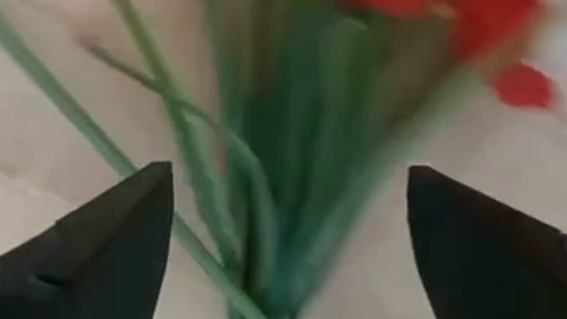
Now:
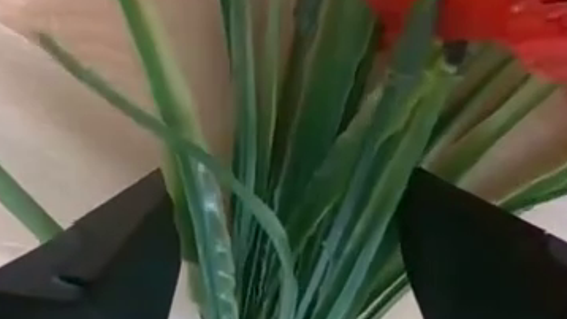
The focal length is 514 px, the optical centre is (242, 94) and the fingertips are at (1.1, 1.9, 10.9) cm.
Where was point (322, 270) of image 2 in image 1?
[291, 182]
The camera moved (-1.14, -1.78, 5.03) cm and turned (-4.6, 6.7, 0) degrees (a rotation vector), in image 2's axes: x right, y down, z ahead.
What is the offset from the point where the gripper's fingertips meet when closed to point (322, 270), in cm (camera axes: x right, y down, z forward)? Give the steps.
Match in image 1: (291, 182)
Lens distortion: small
Corrected for the turn = (291, 182) rotated by (4.6, -6.7, 0) degrees = (231, 140)
Shift in y = 140 - 270 = -130 px
Pixels from centre = 140 - 94 = 46 px
Depth = (focal length * move down - pixels from centre * move ahead) / shift = (514 * (-1.78) - 46 * 5.03) / (-130) = (-914.92 - 231.38) / (-130) = -1146.3 / (-130) = 8.8 cm
Right of the camera = (x - centre x) * depth / focal length = (322 - 242) * 8.8 / 514 = 1.4 cm
Down from the camera = (y - centre y) * depth / focal length = (270 - 94) * 8.8 / 514 = 3.0 cm
From the fingertips = (right, down, depth) - fingertips = (1.4, 3.0, 8.8) - (1.1, 1.9, 10.9) = (0.3, 1.1, -2.1) cm
Between the fingers? yes
